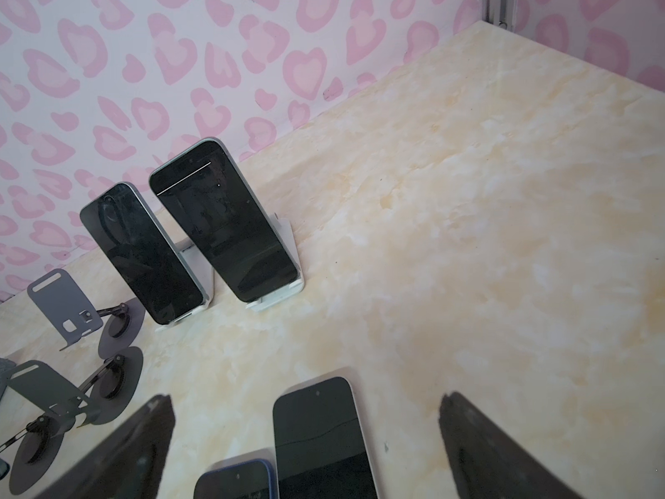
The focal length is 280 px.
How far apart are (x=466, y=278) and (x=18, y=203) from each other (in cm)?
75.8

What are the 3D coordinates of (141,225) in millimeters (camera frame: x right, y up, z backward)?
(-203, 24, -276)

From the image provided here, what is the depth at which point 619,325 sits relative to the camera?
195mm

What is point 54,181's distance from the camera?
1.535ft

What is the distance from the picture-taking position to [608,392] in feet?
0.590

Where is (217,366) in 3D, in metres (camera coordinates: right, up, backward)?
(-0.120, -0.113, -0.278)

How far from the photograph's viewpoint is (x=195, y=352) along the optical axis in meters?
0.298

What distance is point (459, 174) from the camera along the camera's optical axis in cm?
30.5

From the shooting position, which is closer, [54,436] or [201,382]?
[201,382]

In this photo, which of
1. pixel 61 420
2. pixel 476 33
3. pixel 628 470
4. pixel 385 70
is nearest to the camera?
pixel 628 470

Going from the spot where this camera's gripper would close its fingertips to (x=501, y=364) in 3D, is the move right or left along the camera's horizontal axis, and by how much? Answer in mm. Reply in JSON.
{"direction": "right", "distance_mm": 123}

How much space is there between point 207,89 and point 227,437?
461 millimetres

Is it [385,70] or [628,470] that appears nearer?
[628,470]

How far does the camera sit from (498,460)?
0.071 meters

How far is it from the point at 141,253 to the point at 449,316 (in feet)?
1.010

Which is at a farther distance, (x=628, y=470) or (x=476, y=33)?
(x=476, y=33)

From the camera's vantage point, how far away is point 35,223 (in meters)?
0.510

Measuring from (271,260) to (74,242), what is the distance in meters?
0.592

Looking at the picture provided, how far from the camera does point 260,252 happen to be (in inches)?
10.28

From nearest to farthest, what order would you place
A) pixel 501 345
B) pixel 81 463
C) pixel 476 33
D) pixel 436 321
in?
1. pixel 81 463
2. pixel 501 345
3. pixel 436 321
4. pixel 476 33

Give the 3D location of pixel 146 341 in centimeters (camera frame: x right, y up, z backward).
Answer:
(-24.0, -11.1, -33.6)

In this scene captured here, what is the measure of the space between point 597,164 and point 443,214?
0.122m

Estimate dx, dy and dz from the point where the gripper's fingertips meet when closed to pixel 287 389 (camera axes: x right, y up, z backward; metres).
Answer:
(-0.030, -0.063, -0.148)

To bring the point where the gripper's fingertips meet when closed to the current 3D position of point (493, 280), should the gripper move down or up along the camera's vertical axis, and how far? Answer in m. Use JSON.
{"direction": "up", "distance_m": 0.028}

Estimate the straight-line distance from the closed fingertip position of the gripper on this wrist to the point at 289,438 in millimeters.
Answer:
145

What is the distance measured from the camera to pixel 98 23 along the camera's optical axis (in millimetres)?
352

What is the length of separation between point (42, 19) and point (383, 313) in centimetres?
55.4
